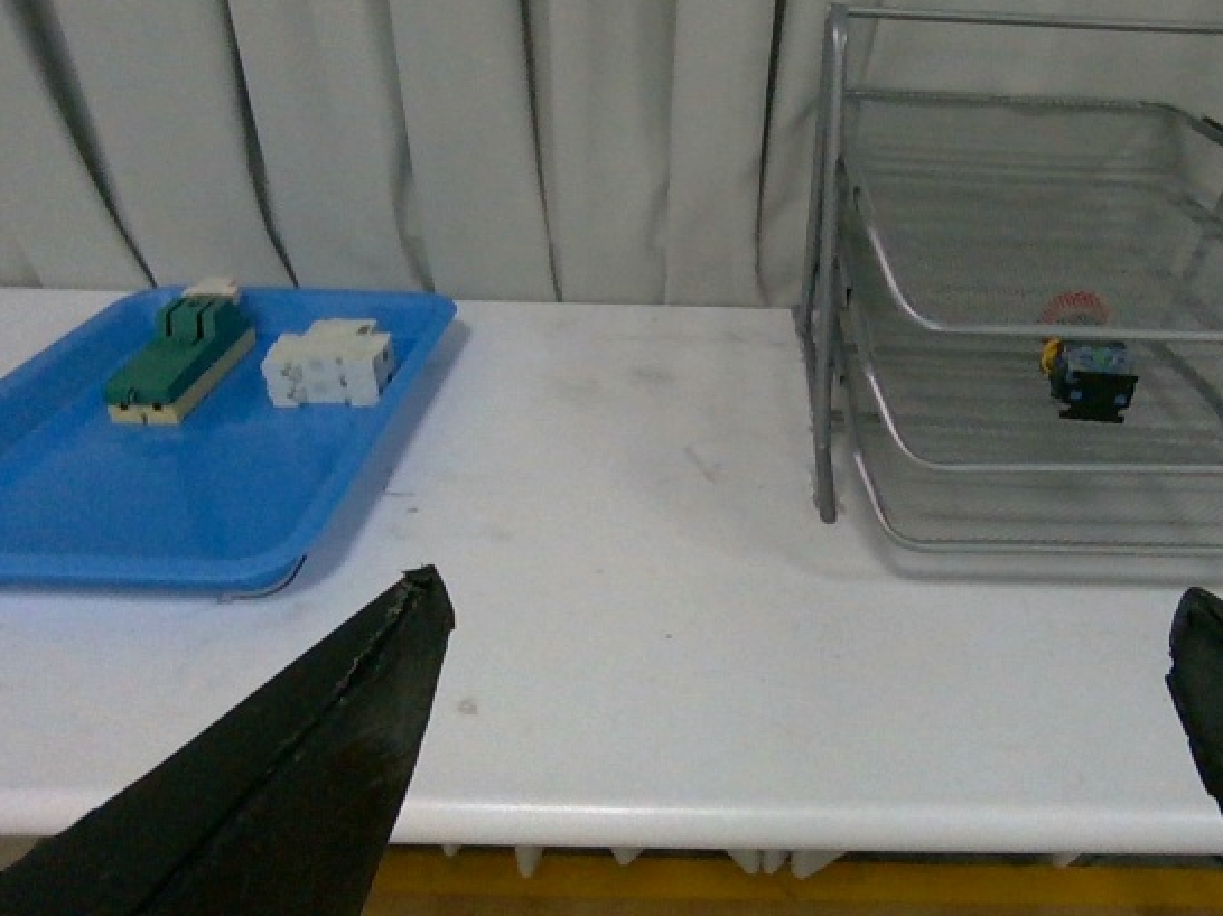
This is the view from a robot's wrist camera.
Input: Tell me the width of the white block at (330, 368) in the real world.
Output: 8.3 cm.
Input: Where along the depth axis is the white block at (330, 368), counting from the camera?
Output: 58.4 cm.
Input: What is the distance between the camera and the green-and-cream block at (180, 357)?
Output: 60.3 cm.
